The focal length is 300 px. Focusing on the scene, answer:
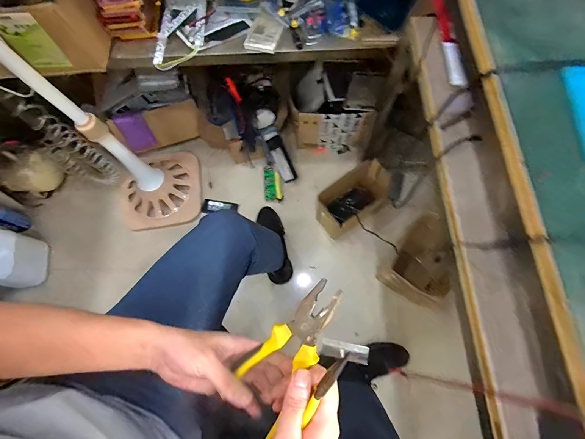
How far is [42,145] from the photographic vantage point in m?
0.903

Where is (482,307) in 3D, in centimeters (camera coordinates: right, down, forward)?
(25.6, 11.8, 40.4)

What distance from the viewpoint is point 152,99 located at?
1029mm

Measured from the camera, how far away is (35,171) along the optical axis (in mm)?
968

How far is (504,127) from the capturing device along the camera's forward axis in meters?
0.315

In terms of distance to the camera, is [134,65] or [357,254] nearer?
[134,65]

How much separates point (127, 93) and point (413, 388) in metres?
1.295

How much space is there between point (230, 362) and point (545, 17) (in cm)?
54.4

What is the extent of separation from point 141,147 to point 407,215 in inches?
39.41

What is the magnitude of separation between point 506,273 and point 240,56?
661mm

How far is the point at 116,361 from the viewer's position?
0.333 metres

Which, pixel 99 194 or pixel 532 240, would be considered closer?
pixel 532 240

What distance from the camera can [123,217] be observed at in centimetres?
106.0

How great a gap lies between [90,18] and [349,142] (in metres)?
0.820

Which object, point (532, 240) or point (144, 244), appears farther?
point (144, 244)

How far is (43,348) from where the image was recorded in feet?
1.069

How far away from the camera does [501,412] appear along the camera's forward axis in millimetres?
353

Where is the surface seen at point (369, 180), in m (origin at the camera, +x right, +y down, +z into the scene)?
(0.228, -0.116, 0.884)

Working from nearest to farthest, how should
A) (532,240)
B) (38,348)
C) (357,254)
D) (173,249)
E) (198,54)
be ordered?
1. (532,240)
2. (38,348)
3. (173,249)
4. (198,54)
5. (357,254)

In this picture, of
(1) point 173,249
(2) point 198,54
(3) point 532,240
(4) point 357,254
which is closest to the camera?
(3) point 532,240

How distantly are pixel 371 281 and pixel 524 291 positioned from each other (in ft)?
2.086

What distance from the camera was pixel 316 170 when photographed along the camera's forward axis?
108.9 cm

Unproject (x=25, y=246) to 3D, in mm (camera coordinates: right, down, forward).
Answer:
(-807, 83, 904)
